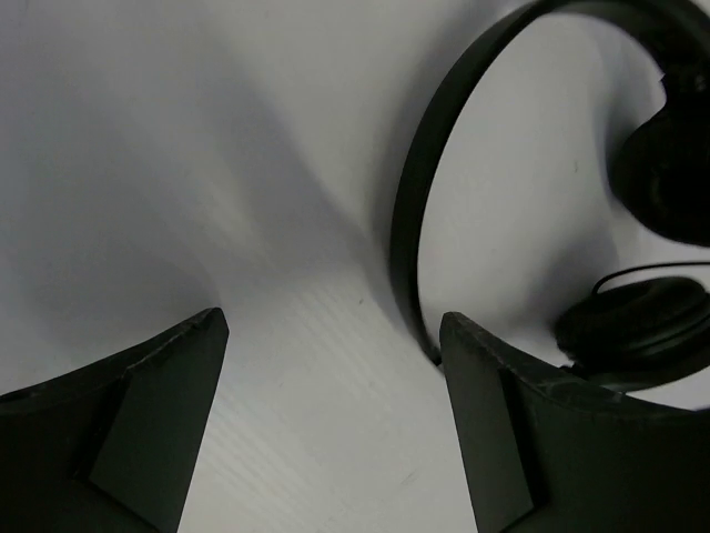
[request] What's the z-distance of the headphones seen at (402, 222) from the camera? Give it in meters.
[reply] 0.174 m
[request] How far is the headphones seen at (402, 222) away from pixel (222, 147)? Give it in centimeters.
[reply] 7.4 cm
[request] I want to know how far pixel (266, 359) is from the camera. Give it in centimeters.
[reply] 17.2 cm
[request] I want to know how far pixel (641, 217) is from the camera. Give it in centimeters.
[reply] 21.1 cm
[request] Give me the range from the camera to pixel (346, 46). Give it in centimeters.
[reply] 14.8 cm
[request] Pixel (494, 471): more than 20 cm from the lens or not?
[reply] Nope
